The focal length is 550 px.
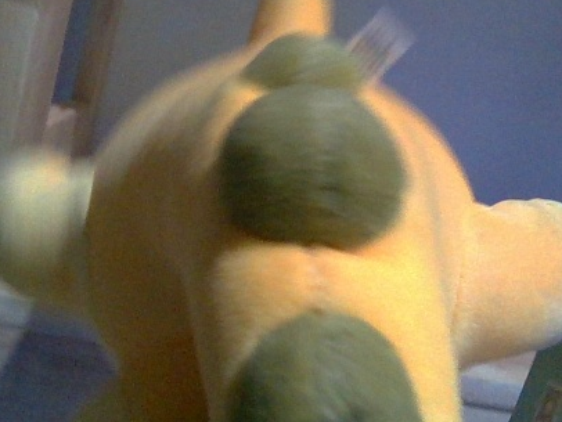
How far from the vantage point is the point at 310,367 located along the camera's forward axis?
0.06 meters

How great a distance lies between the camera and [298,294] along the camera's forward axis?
0.216 ft

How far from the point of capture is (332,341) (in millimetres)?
64

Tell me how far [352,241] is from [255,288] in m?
0.01

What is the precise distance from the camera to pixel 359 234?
66mm

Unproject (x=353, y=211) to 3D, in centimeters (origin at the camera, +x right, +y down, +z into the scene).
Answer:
(0.8, 0.0, 6.5)

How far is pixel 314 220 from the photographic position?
0.07 meters

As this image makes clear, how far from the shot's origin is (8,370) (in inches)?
10.83

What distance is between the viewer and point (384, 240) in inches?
2.66

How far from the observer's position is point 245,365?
0.07 metres

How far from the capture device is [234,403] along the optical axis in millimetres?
65

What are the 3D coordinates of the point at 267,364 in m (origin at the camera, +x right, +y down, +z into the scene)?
(-0.002, 0.018, 0.064)

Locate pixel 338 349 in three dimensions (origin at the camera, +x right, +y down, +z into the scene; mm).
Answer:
(6, 16, 63)
